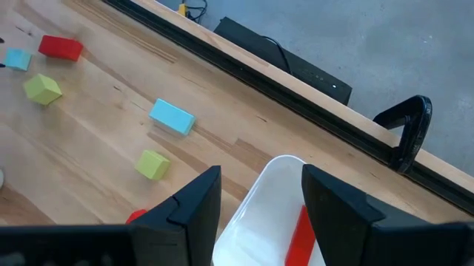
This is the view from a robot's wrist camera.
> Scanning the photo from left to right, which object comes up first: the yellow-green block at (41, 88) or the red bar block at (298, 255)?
The yellow-green block.
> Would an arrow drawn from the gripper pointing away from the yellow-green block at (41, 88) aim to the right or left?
Right.
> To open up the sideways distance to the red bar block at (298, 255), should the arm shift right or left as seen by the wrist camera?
Left.
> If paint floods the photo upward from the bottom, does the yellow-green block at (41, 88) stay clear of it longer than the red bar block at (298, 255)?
Yes.
